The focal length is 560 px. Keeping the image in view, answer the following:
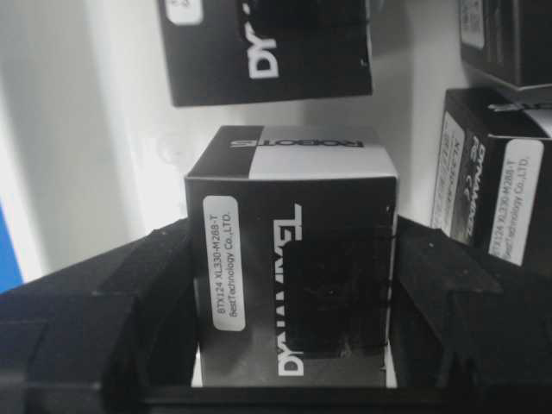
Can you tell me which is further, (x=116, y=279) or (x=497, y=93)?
(x=497, y=93)

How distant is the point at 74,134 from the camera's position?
0.180 m

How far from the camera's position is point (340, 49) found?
12.3 cm

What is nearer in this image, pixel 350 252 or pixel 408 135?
pixel 350 252

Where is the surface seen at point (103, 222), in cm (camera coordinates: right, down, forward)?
(-5.9, 0.3, 19.5)

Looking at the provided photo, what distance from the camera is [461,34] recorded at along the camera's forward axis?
0.167m

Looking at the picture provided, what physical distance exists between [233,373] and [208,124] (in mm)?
85

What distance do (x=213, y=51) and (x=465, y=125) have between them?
7.1cm

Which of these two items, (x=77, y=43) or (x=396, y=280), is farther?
(x=77, y=43)

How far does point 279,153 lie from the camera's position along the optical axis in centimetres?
13.0

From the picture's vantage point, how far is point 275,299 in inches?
5.11

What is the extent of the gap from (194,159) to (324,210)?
0.276ft

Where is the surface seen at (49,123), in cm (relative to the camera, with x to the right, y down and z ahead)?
(-6.8, -2.8, 17.1)

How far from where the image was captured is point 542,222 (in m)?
0.133

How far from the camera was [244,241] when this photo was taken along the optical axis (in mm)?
124

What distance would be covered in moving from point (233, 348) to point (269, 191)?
0.141 feet

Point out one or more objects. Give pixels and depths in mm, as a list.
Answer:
- black boxes (268, 52): 123 mm

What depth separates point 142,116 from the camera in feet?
0.615
